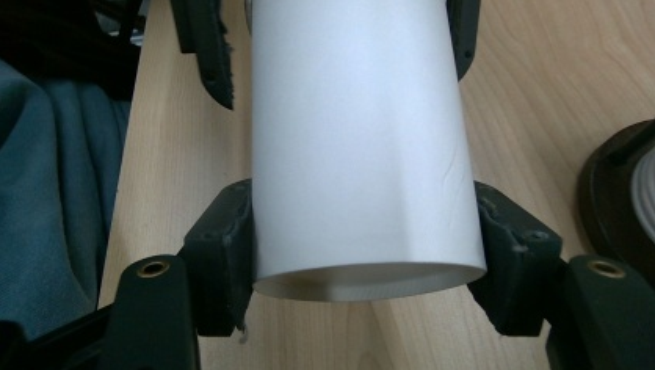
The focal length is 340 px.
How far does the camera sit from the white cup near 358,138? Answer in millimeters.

68 mm.

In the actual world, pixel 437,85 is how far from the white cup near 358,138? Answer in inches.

1 in.

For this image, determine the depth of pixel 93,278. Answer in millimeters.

167 mm.

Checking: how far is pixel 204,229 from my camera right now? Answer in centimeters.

7 cm.

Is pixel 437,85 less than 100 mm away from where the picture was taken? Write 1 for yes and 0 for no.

1

